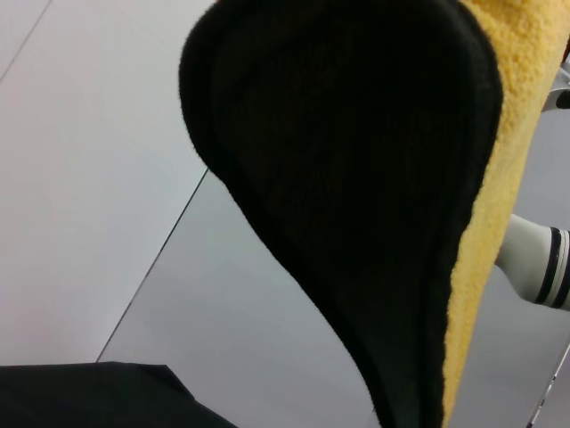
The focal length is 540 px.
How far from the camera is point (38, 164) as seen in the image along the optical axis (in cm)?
57.9

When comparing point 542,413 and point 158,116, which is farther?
point 542,413

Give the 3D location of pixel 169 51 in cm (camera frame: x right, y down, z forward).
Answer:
(-13.5, -20.4, 67.1)

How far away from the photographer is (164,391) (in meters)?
0.743

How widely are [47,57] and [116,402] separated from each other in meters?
0.378

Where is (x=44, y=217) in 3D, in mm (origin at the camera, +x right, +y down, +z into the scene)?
(-265, 0, 616)

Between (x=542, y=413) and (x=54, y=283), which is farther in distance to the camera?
(x=542, y=413)

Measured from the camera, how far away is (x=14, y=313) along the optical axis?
2.098ft

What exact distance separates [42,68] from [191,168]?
1.035 ft

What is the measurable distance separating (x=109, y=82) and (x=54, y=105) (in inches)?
2.83

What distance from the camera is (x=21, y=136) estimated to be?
21.54 inches

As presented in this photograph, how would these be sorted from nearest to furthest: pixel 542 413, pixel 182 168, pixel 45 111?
pixel 45 111
pixel 182 168
pixel 542 413

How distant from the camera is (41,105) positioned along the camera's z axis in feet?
1.808

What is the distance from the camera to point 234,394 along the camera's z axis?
78.1 cm

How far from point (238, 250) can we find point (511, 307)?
2.533 feet

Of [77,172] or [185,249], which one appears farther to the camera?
[185,249]

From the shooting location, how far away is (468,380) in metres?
1.261

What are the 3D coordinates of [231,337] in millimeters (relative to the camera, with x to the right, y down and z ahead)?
(-71, 178, 800)

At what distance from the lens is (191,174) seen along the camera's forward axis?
0.831m

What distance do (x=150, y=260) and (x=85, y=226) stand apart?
0.174 meters

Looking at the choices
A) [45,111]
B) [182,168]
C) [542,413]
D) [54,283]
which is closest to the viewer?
[45,111]

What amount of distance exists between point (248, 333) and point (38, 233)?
1.069ft

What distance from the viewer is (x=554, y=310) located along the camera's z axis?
4.038 ft
